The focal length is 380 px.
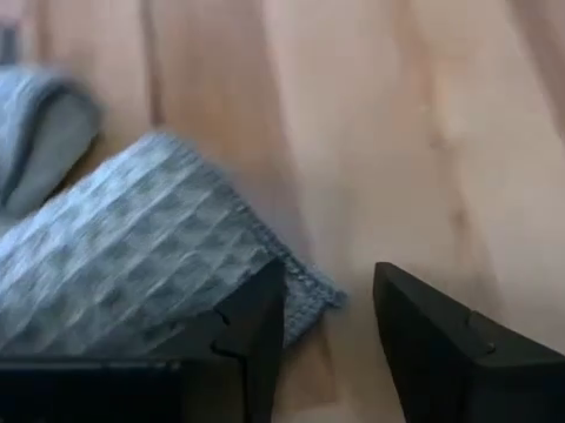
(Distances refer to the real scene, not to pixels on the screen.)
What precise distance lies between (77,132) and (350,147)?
82 millimetres

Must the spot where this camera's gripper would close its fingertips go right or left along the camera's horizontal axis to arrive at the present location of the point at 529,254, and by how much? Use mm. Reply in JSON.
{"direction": "right", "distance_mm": 54}

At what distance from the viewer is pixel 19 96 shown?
4.28 inches

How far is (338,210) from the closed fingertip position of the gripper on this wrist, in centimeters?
2.0

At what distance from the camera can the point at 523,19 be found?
0.125 meters

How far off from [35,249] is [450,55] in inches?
5.17

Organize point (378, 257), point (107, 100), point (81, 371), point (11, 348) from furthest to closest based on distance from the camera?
point (107, 100) → point (378, 257) → point (11, 348) → point (81, 371)

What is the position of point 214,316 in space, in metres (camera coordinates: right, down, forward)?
(-0.012, 0.020, 0.071)

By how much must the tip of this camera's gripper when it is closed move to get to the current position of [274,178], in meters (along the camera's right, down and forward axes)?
(-0.018, -0.030, 0.007)

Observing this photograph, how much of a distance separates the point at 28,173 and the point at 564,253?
0.153 metres

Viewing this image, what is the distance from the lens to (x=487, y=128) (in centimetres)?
11.5

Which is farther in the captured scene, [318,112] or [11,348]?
[318,112]

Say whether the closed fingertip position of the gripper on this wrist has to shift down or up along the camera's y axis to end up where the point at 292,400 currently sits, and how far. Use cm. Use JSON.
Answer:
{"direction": "down", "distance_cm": 2.9}

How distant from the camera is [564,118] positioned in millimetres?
114

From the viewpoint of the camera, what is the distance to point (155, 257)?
89 millimetres

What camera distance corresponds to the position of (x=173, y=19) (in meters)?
0.135

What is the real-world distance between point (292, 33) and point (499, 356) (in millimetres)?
115

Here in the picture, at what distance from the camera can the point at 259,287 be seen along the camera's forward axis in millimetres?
86

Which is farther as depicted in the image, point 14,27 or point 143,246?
point 14,27

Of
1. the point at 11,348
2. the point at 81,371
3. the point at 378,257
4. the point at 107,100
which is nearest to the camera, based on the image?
the point at 81,371

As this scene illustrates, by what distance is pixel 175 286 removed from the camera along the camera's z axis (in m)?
0.090

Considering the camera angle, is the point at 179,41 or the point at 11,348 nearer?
the point at 11,348

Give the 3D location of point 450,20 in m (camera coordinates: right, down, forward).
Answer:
(0.057, -0.065, 0.127)

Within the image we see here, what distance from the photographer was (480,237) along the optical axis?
0.106 m

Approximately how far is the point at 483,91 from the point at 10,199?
0.145 m

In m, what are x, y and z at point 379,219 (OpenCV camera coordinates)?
(0.028, 0.002, 0.110)
